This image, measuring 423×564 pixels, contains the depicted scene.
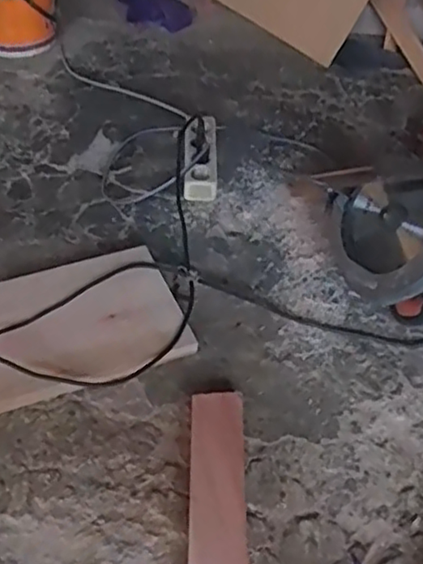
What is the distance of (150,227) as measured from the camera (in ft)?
3.557

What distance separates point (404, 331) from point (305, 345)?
0.156 metres

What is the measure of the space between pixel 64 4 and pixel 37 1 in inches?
10.49

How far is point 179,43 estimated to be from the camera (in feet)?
4.915

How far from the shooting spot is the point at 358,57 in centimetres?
149.0

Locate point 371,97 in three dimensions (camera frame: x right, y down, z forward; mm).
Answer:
(332, -384, 1408)

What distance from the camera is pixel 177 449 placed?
810 mm

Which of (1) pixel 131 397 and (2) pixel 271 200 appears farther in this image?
(2) pixel 271 200

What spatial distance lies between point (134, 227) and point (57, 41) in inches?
25.25

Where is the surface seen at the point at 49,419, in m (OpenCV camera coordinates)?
(-0.210, 0.178, 0.811)

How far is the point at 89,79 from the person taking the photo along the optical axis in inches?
55.20

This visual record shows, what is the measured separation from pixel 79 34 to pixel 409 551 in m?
1.278

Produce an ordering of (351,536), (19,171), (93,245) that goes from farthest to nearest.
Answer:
(19,171)
(93,245)
(351,536)

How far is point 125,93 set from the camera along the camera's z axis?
133.4 centimetres

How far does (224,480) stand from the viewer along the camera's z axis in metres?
0.765

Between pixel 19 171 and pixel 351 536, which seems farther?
pixel 19 171

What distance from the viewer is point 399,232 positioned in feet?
2.980

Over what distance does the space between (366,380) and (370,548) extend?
0.235 metres

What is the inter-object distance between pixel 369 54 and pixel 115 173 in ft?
2.249

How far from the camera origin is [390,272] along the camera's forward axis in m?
0.895

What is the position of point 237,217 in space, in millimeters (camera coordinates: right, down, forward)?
(44, -109, 1112)

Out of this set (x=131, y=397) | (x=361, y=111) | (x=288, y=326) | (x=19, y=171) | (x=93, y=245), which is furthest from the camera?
(x=361, y=111)

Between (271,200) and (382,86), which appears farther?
(382,86)
